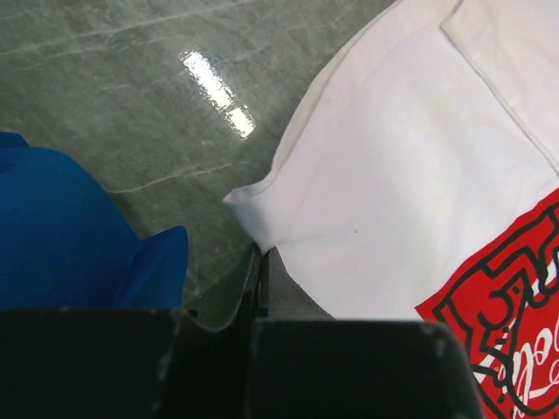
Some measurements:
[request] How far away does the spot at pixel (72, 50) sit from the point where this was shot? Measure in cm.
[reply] 22.2 cm
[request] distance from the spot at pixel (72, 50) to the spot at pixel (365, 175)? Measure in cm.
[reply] 22.4 cm
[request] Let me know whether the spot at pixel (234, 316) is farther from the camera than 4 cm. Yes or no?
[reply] yes
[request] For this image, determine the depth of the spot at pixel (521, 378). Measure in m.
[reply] 0.343 m
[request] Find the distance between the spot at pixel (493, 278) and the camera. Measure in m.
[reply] 0.318 m
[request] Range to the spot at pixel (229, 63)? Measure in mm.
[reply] 243 mm
